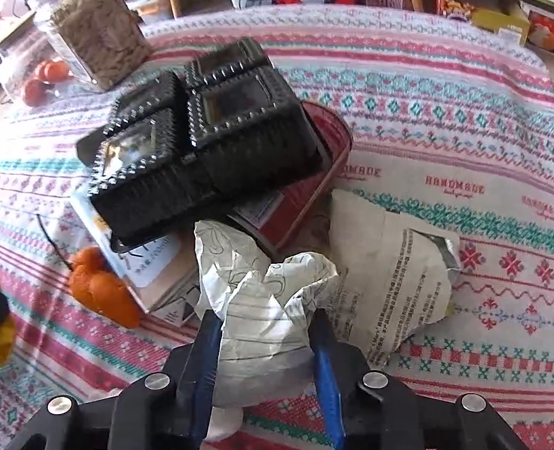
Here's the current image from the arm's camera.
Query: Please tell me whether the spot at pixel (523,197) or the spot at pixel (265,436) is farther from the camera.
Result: The spot at pixel (523,197)
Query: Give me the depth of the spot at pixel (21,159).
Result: About 29.4 cm
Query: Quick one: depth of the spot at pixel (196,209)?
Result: About 13.9 cm
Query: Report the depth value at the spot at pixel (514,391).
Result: About 12.2 cm
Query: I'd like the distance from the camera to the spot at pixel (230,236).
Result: About 13.5 cm
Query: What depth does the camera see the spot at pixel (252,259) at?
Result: About 12.9 cm
